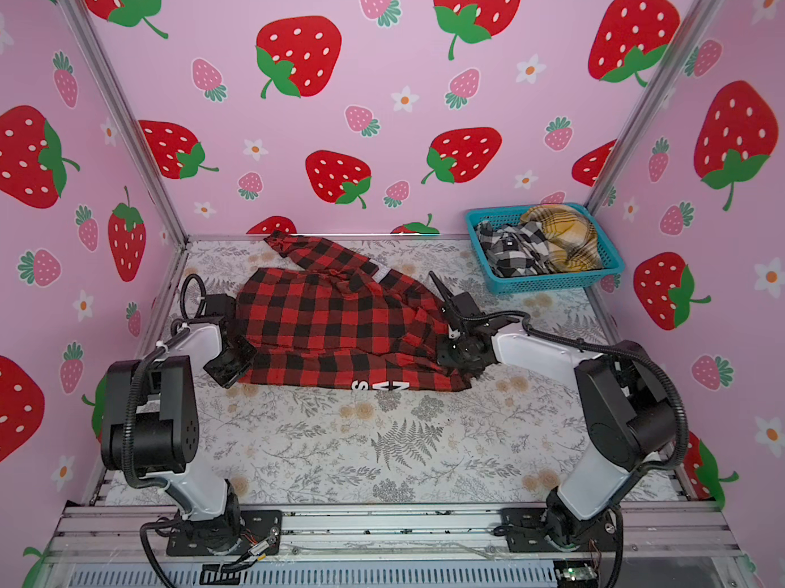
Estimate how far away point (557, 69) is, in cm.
90.3
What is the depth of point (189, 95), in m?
0.936
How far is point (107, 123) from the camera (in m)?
0.920
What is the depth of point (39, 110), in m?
0.717
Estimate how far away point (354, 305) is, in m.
1.068
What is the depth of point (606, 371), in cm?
49.3
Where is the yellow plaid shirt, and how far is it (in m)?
(572, 241), 1.089 m
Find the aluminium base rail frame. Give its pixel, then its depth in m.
(103, 548), 0.739 m
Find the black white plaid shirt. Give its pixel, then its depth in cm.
(523, 249), 107.6 cm
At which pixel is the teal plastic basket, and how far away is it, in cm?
(613, 264), 105.4 cm
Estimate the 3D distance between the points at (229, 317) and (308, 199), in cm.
48.2
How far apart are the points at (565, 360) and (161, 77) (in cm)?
96.3
